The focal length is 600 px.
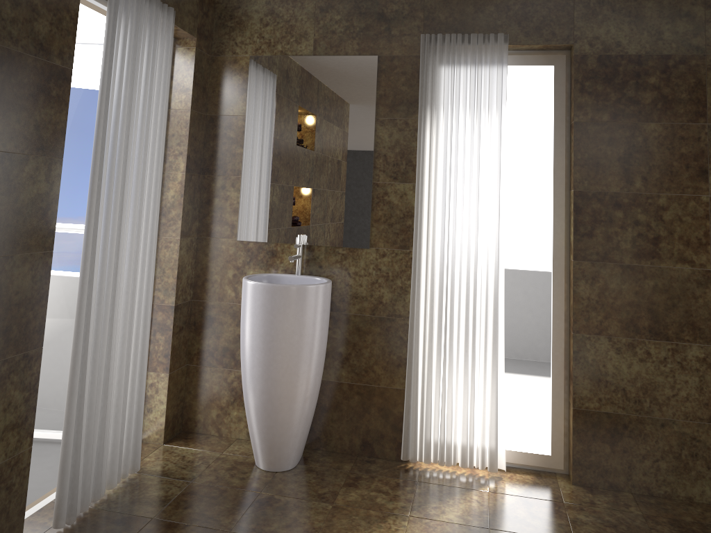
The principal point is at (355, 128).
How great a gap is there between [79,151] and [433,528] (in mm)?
2567

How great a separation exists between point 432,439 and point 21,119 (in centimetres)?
242

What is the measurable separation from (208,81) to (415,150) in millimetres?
1305

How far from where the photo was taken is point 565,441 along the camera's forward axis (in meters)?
3.06

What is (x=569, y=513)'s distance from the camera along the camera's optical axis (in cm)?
263

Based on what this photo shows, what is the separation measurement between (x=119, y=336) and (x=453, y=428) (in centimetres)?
171

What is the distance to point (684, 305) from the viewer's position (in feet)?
9.57

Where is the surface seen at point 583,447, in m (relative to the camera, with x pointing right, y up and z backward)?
(1.11, -1.56, -2.93)

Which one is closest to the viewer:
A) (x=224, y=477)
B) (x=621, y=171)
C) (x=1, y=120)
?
(x=1, y=120)

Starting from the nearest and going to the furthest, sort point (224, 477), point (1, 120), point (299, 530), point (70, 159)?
1. point (1, 120)
2. point (299, 530)
3. point (224, 477)
4. point (70, 159)

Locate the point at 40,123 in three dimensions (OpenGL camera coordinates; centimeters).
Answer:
(-117, 2, -223)

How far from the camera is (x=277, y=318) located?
2869 mm

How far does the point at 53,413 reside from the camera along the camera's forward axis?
3193 mm

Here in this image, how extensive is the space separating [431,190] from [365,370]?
3.33 feet

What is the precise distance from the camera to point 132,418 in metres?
2.80

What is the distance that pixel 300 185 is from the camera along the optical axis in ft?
11.1

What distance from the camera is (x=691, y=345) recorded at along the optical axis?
2.89 m

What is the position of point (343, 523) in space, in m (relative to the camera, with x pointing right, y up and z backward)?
(-0.05, -1.62, -2.47)

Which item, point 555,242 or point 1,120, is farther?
point 555,242

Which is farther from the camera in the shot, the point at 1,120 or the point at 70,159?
the point at 70,159

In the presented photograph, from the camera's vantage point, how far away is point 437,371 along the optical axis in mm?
3063

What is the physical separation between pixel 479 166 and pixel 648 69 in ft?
3.26

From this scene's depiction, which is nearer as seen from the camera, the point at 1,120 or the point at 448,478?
the point at 1,120
